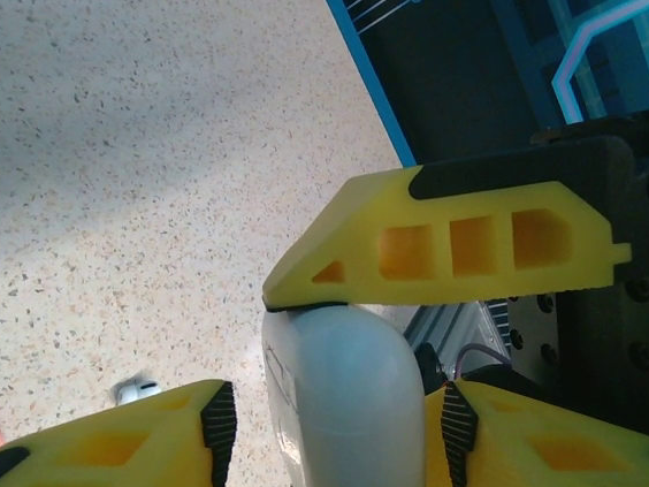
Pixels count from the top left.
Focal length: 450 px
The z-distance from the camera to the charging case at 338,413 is 6.8cm.
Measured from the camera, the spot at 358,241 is 8.1cm away.
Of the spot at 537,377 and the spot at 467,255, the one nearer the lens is the spot at 467,255.
